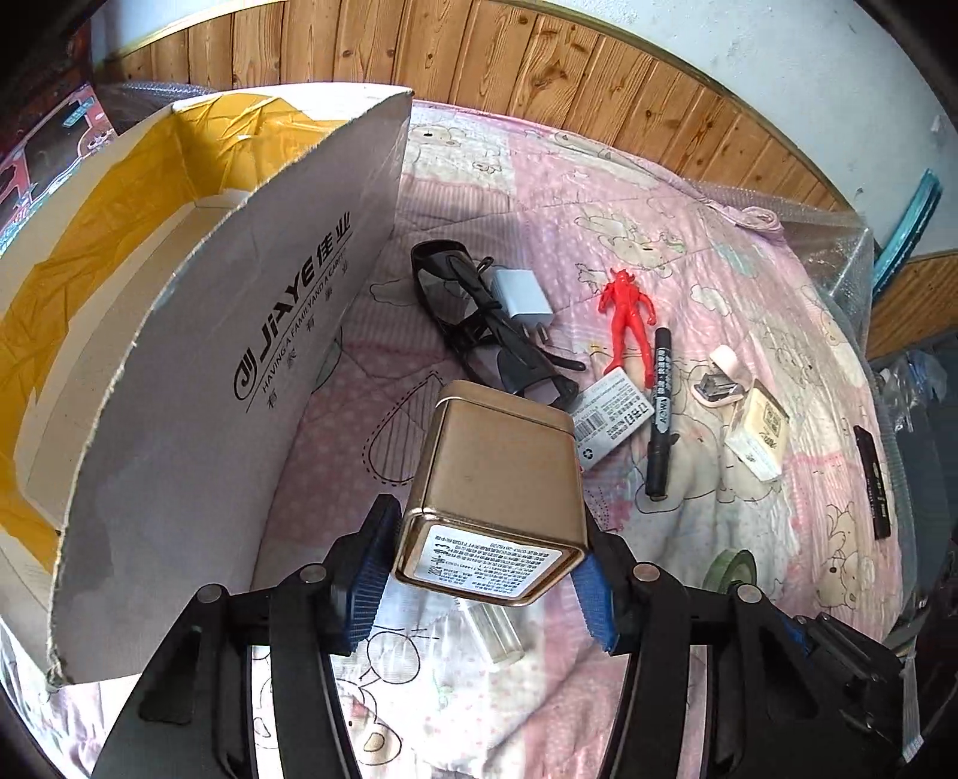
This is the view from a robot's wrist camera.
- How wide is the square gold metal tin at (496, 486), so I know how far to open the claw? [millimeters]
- about 46 mm
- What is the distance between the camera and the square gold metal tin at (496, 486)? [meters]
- about 0.090 m
